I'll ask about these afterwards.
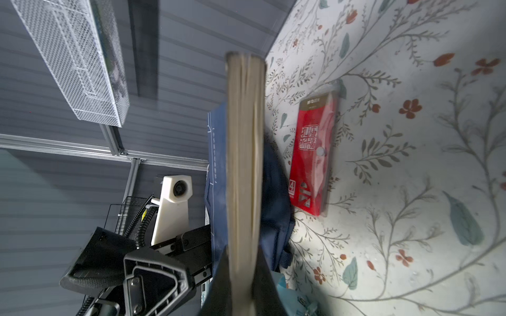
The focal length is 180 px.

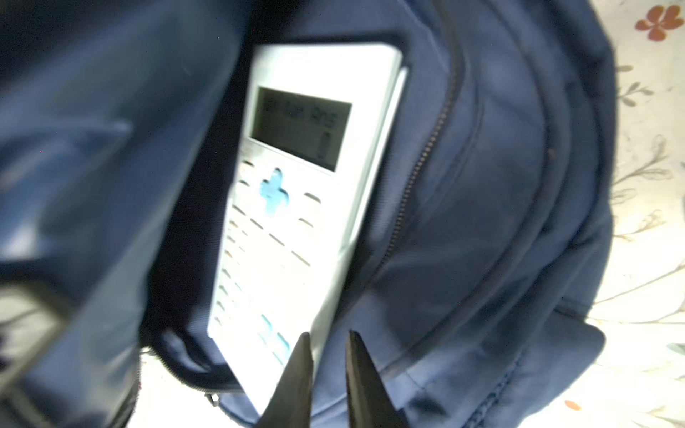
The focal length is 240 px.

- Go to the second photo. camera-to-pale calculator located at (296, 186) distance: 110 mm
